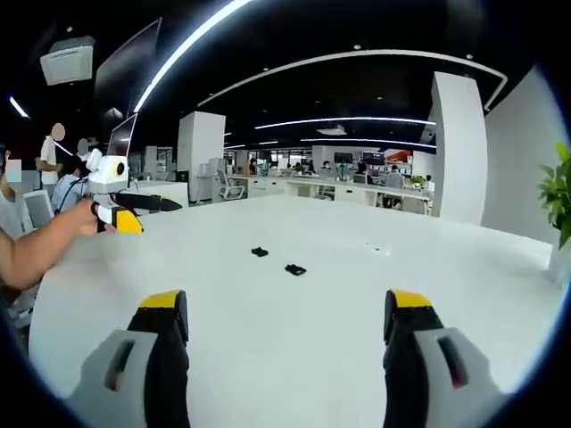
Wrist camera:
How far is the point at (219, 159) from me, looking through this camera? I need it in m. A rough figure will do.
3.73 m, roughly.
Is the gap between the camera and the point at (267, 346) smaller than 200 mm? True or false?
true
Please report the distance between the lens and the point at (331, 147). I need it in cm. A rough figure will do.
475 cm, roughly.
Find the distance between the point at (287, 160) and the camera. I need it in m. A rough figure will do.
Depth: 4.94 m.
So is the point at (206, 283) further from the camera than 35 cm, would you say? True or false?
false
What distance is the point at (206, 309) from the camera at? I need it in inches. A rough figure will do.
Roughly 7 in.
